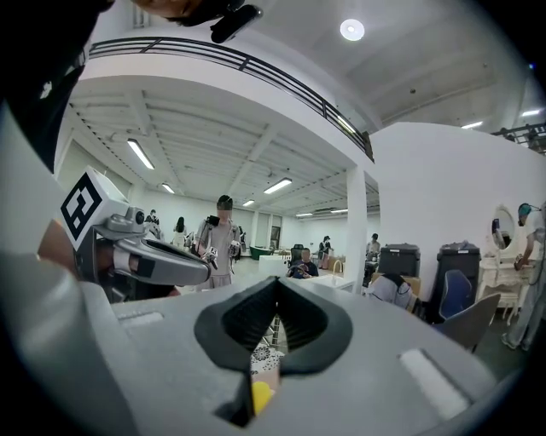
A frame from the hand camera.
**Question:** Estimate the distance from the camera to the point at <159, 208>.
a: 4.08m
b: 2.02m
**Answer:** a: 4.08m

**Question:** Is the distance from the camera to the point at <326, 128> smaller than the distance from the camera to the point at <272, 224>?
a: No
b: Yes
**Answer:** b: Yes

**Question:** distance from camera to the point at <309, 162>?
a: 2.40m
b: 3.90m
**Answer:** a: 2.40m

